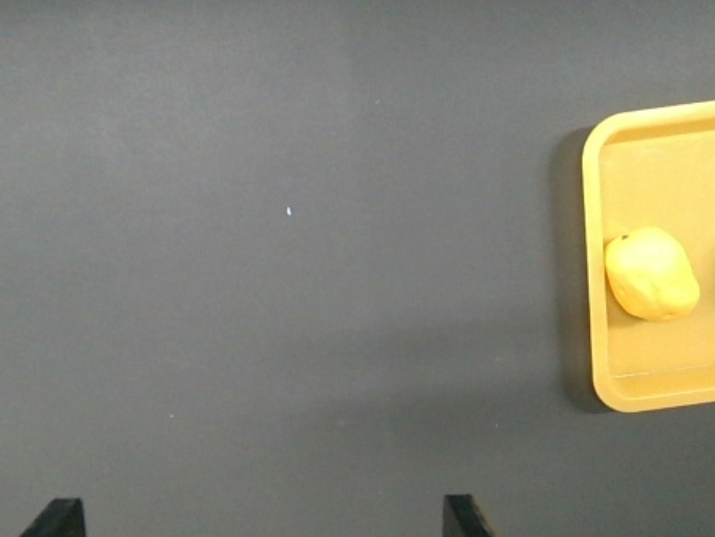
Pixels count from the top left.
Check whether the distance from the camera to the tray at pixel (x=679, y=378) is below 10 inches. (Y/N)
N
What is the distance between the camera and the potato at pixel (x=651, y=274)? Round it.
21 inches
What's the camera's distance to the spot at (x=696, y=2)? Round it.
22 inches
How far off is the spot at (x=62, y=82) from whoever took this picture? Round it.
20 inches
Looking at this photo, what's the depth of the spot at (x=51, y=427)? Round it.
22 inches
